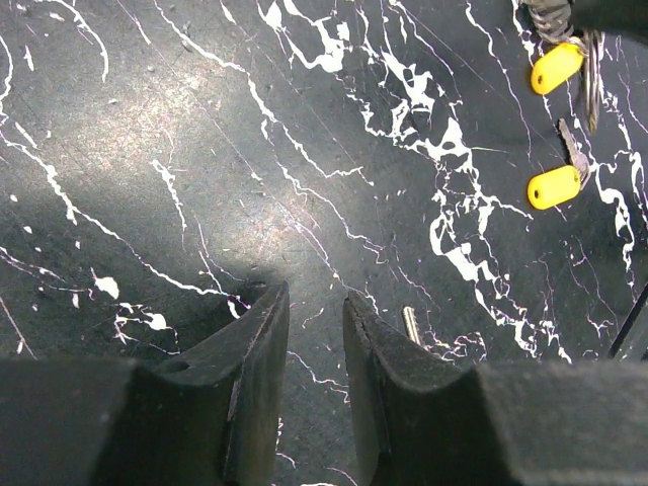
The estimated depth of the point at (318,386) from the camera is 188 mm.
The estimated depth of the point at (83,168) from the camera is 134 mm.
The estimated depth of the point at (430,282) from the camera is 218 mm.
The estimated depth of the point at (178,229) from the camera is 151 mm.
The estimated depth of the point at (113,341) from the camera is 144 mm.
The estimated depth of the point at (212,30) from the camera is 151 mm.
